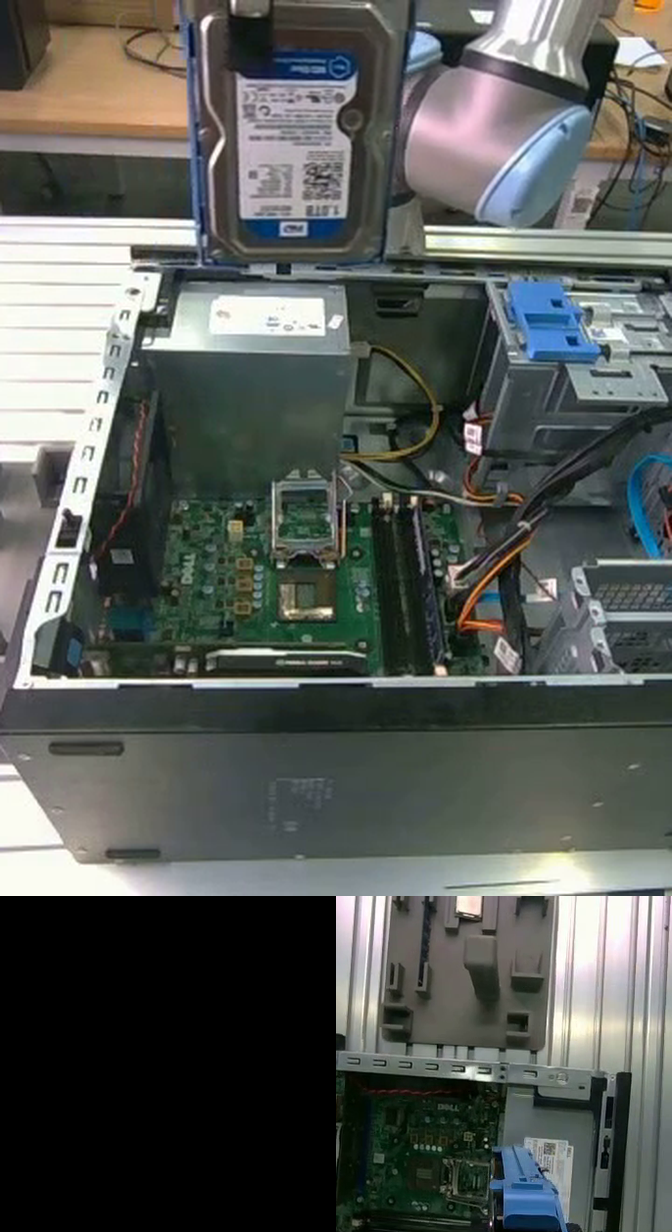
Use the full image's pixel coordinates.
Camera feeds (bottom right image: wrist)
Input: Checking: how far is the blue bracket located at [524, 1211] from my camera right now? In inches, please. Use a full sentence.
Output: The depth of the blue bracket located at [524, 1211] is 4.7 in.
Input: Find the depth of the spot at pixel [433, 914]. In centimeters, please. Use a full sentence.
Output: The spot at pixel [433, 914] is at a depth of 50.6 cm.
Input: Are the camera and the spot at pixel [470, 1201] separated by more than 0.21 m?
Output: Yes.
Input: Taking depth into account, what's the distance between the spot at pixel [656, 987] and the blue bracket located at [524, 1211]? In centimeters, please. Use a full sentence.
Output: Taking depth into account, the spot at pixel [656, 987] and the blue bracket located at [524, 1211] are 45.2 cm apart.
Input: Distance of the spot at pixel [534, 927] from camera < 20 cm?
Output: No.
